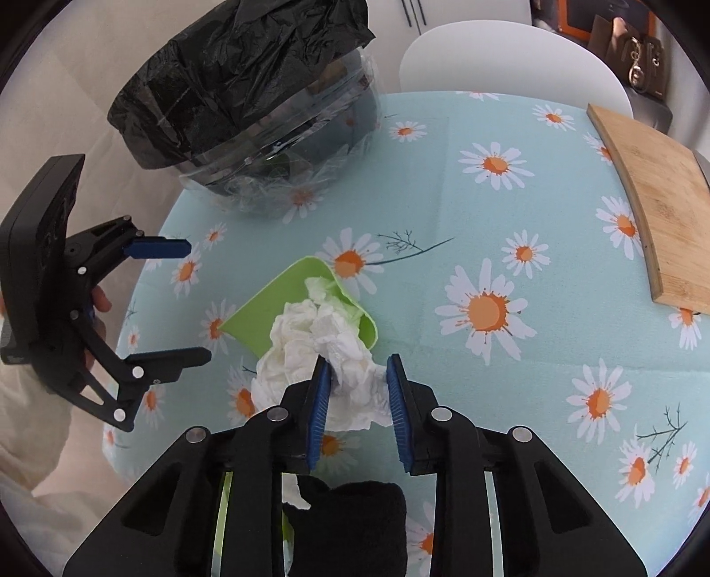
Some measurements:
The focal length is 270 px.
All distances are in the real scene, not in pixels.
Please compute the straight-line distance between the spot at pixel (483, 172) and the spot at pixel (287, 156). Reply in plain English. Around 160 mm.
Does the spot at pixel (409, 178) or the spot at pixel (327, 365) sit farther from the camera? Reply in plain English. The spot at pixel (409, 178) is the more distant one.
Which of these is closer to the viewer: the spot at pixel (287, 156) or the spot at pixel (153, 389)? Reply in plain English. The spot at pixel (287, 156) is nearer the lens.
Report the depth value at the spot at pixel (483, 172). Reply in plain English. It's 198 mm away.
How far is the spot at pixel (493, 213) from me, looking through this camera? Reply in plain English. That's 182 mm.
